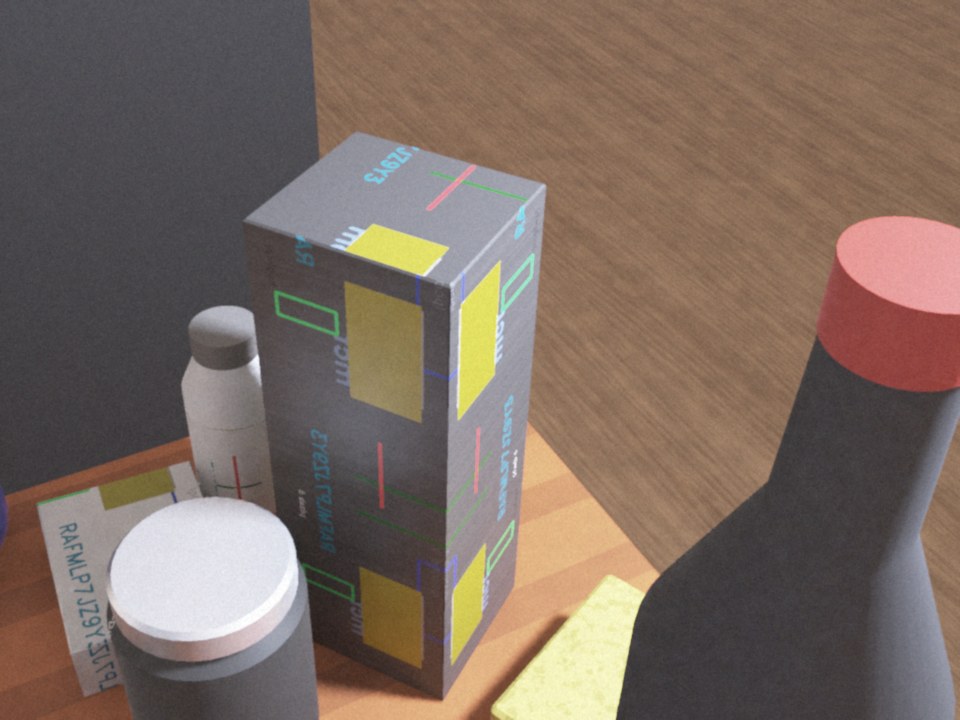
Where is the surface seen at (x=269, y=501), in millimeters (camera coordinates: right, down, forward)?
(-101, 68, 547)

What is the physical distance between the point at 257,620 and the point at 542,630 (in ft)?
0.55

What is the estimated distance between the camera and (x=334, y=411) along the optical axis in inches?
15.69

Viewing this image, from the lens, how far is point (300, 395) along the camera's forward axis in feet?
1.32

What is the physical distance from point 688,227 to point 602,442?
0.67m

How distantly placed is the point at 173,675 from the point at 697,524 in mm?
1336

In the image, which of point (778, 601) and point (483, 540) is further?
point (483, 540)

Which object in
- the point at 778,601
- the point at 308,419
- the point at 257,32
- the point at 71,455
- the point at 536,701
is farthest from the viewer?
the point at 71,455

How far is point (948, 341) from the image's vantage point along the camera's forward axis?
19.2 centimetres

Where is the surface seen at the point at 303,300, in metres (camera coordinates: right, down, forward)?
(-0.058, -0.020, 0.373)

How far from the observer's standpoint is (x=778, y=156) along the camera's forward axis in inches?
98.32

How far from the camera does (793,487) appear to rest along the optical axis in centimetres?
22.6

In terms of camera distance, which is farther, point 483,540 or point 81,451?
point 81,451

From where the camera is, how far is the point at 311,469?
0.42 metres

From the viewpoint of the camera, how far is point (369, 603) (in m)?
0.46

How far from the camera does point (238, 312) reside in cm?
50.9

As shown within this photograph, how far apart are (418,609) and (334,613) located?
0.158 feet
